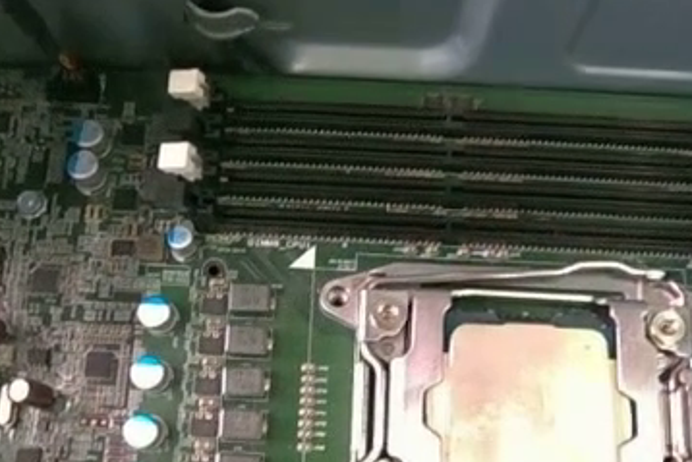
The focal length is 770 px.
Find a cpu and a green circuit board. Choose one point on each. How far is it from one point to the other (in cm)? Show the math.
Cpu: at (526, 410), depth ≈ 18.1 cm
Green circuit board: at (66, 312), depth ≈ 19.4 cm
Gap across the image ≈ 11.5 cm
Depth gap = 19.4 − 18.1 = 1.3 cm
Total distance = √(gap across the image² + depth gap²) = √(11.5² + 1.3²) = 11.6 cm
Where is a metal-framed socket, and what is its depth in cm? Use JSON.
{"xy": [389, 406], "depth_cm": 18.4}
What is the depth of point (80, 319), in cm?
19.3
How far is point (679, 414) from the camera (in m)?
0.183
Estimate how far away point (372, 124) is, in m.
0.203
